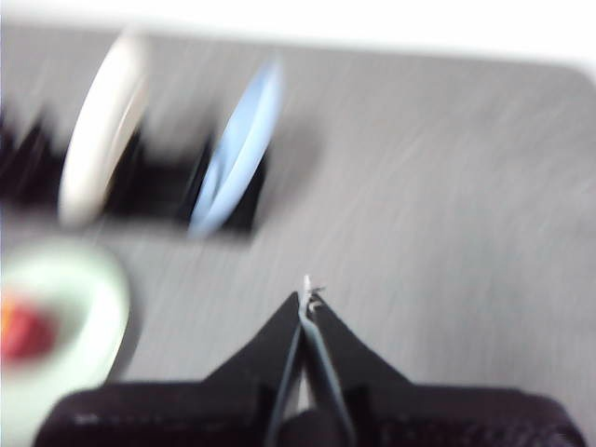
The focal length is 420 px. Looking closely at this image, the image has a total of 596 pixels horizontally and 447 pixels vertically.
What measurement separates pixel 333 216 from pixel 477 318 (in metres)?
0.212

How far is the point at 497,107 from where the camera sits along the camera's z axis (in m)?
0.702

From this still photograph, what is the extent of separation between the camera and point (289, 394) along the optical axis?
0.316ft

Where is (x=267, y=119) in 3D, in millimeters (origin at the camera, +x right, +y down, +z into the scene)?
(-36, -98, 400)

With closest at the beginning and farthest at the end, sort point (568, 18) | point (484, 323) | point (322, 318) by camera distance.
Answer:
point (322, 318)
point (484, 323)
point (568, 18)

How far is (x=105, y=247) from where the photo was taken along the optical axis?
1.686ft

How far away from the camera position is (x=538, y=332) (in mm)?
470

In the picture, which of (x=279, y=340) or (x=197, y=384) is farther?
(x=279, y=340)

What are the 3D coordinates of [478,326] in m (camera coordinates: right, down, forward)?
(0.194, 0.117, 0.473)

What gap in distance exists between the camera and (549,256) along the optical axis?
0.531 metres

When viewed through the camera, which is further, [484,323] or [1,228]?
[1,228]

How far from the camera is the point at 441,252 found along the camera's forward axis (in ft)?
1.735

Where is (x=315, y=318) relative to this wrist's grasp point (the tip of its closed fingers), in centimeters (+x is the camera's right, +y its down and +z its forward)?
(0.3, -0.1, -2.3)

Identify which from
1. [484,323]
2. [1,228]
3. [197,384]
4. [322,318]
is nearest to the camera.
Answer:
[197,384]

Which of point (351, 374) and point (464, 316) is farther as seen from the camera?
point (464, 316)

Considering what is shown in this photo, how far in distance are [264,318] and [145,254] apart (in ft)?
0.550

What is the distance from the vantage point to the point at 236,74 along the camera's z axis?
722mm

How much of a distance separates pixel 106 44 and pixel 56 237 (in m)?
0.410

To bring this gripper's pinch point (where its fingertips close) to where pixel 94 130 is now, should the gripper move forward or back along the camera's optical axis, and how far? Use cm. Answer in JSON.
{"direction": "forward", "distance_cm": 26.2}

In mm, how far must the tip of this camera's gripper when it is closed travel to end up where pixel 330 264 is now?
382

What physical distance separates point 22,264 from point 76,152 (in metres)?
0.176

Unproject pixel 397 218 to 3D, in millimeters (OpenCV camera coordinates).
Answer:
(122, -5, 560)

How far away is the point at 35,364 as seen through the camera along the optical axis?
42.6cm

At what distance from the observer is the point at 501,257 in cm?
52.8

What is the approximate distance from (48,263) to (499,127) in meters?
0.666

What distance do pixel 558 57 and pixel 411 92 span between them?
11.77 inches

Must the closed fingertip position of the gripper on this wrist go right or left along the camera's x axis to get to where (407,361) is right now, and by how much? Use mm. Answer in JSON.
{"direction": "right", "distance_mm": 108}
